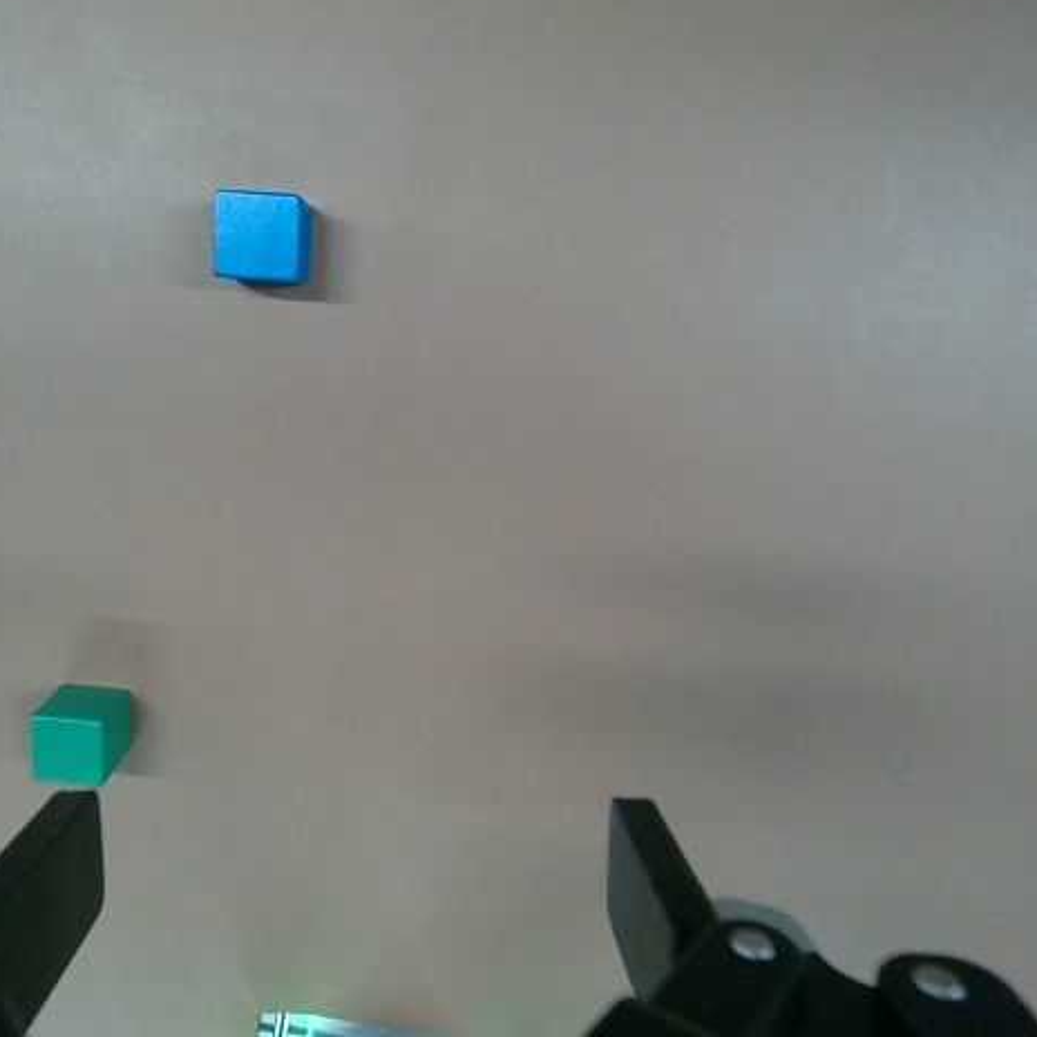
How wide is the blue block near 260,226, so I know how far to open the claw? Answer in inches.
2.2
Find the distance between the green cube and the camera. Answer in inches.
22.5
